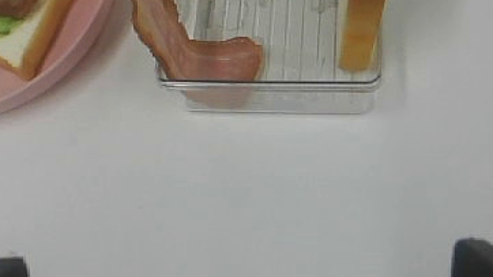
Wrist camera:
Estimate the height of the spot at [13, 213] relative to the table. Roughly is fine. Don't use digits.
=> zero centimetres
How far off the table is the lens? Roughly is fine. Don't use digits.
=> thirty-nine centimetres
